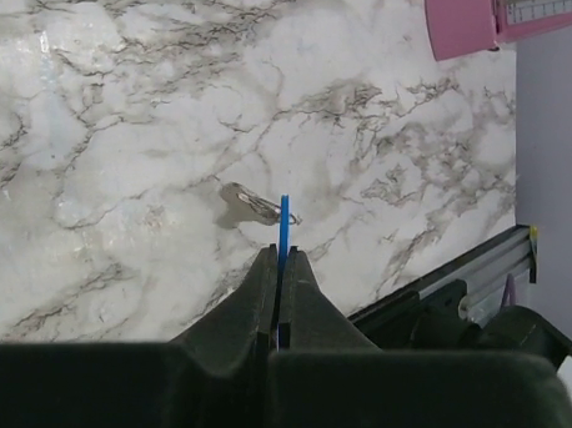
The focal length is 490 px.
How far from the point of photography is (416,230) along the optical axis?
1.742 ft

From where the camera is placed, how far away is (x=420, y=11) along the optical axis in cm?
48.7

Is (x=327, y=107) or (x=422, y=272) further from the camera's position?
(x=422, y=272)

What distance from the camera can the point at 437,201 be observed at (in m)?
0.551

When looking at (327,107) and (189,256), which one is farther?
(327,107)

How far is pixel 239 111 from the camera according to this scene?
14.14 inches

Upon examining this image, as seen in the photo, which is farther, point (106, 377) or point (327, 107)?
point (327, 107)

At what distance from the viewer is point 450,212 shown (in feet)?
1.880

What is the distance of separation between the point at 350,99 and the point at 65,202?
10.06 inches

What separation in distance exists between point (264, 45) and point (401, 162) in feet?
0.663

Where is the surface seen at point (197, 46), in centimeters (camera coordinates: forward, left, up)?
(33.0, 5.9, 11.3)

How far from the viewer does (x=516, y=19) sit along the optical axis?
1.501 feet

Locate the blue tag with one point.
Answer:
(284, 221)

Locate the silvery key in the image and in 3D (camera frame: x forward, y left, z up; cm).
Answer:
(261, 210), at (38.4, 1.9, 0.3)

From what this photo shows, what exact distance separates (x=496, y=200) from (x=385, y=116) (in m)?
0.270

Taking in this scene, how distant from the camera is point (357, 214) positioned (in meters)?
0.462

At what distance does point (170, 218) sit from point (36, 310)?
0.096 m

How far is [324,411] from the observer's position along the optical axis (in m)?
0.032

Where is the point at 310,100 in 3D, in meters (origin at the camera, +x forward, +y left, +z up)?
(0.404, -0.021, 0.095)
